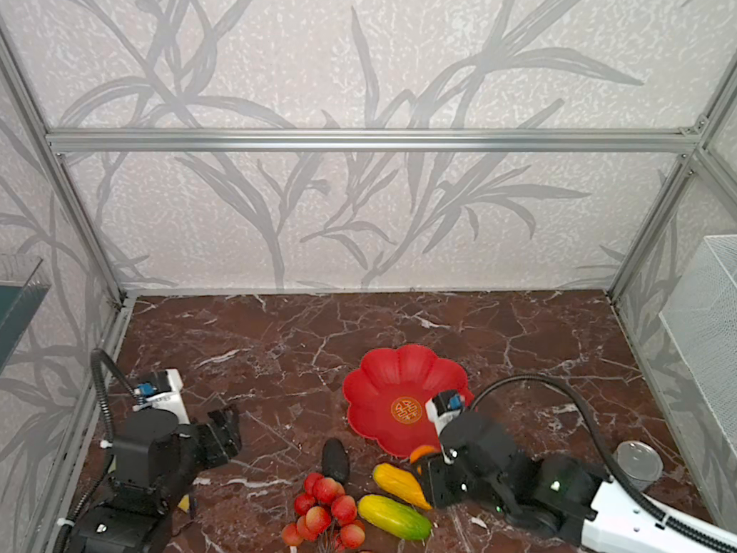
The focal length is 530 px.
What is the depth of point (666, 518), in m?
0.481
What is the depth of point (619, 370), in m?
1.110
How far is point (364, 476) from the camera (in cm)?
95.0
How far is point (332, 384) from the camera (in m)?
1.081
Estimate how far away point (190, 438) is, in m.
0.666
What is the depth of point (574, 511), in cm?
51.4
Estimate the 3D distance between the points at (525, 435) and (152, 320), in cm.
83.4
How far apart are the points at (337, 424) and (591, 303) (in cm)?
67.4
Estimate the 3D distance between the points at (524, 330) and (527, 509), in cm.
69.3
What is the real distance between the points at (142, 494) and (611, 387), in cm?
93.1
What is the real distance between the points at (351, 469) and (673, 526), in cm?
55.4
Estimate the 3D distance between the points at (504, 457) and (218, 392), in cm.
65.0
